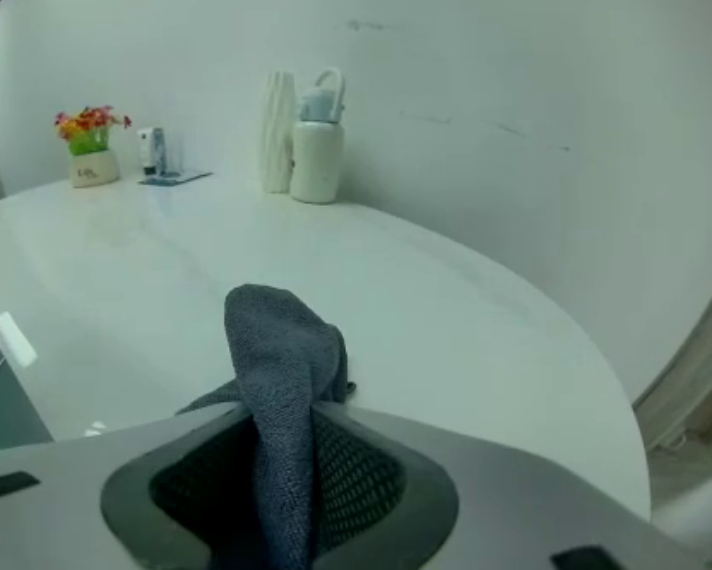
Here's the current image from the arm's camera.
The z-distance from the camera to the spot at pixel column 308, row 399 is 10 cm.
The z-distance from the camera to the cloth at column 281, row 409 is 10 cm.
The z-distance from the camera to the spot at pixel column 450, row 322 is 22 cm.
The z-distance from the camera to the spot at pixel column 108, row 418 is 8 cm.
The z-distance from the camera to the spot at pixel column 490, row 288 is 29 cm.
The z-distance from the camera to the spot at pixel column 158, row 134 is 44 cm.
